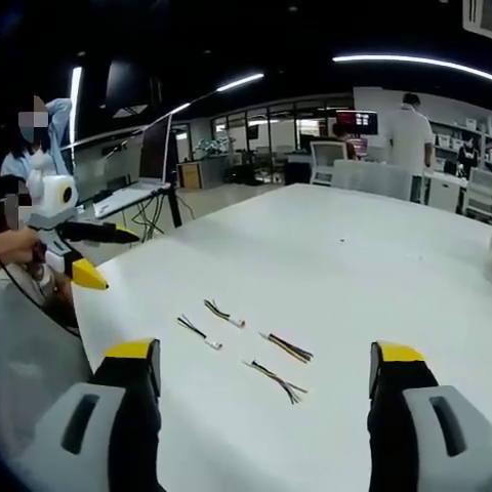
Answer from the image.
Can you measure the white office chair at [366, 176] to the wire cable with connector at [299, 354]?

101.3 cm

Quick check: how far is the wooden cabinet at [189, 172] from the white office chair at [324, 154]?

365.3 cm

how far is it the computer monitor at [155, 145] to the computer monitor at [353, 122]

325.7 cm

